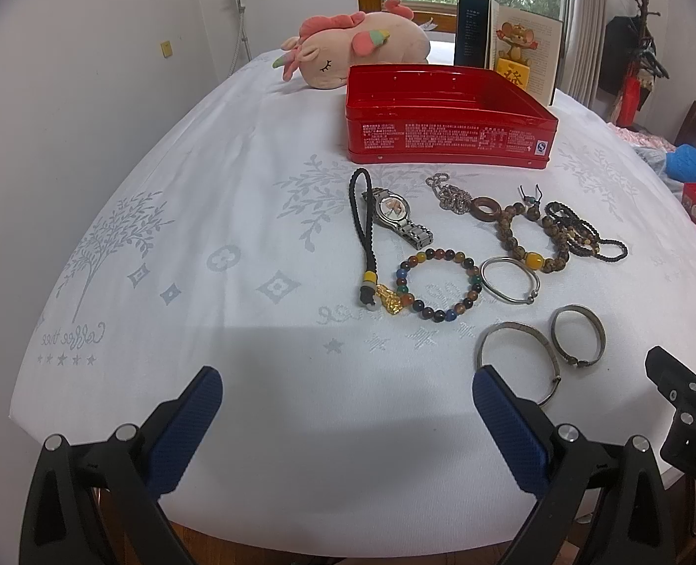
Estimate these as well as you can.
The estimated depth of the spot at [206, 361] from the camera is 19.2 centimeters.
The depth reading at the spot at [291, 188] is 30.2 centimeters.
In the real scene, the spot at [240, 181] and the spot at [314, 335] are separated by 22.4 centimeters, point to point.
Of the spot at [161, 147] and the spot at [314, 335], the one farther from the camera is the spot at [161, 147].
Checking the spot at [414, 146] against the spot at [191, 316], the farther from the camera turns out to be the spot at [414, 146].
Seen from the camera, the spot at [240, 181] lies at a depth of 32.6 centimeters.
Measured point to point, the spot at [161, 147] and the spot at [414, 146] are 47.5 centimeters apart.
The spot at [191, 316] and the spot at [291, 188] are 16.3 centimeters apart.
